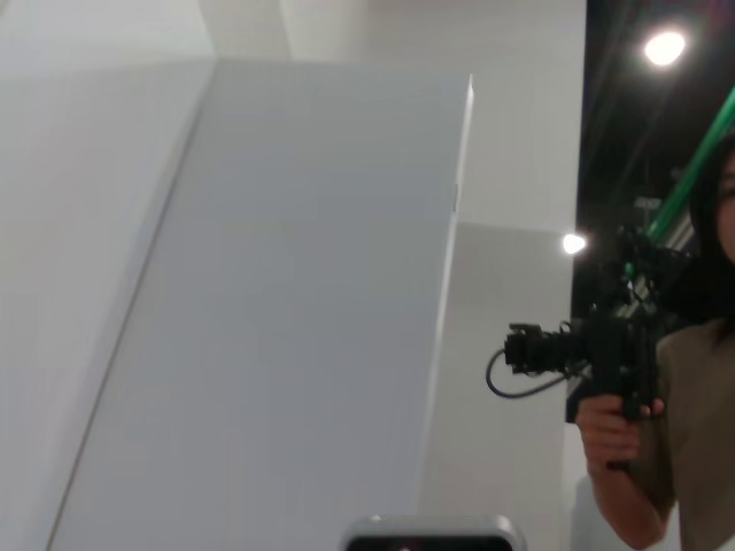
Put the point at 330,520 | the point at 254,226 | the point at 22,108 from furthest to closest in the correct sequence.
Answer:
the point at 254,226
the point at 330,520
the point at 22,108

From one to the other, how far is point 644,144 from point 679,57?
565mm

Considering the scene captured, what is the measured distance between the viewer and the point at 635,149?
4007 mm

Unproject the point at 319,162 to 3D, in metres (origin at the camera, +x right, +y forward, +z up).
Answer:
(-0.055, 0.955, 0.159)

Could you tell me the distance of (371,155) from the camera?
0.95m

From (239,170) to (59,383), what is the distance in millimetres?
367

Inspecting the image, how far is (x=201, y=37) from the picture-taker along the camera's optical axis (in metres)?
1.00

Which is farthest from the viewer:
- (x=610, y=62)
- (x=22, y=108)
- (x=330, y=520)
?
(x=610, y=62)

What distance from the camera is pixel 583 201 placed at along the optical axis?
4.31 m

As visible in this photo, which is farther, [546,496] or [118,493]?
[546,496]

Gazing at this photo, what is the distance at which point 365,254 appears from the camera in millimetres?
894

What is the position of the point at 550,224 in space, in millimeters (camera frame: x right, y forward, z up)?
(554, 2039, 157)

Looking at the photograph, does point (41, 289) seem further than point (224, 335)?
No

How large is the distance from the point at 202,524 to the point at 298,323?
0.829 ft

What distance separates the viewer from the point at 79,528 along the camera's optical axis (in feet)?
2.60

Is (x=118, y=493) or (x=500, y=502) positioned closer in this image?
(x=118, y=493)

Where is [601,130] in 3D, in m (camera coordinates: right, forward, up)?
(1.333, 3.896, 0.821)

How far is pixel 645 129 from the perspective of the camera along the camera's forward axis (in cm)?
388.2

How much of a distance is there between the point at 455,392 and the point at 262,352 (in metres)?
1.13

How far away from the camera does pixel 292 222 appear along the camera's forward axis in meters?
0.92

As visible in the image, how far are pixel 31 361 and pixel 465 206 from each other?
155.5 centimetres

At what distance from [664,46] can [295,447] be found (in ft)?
11.16

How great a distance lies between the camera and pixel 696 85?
12.005 ft
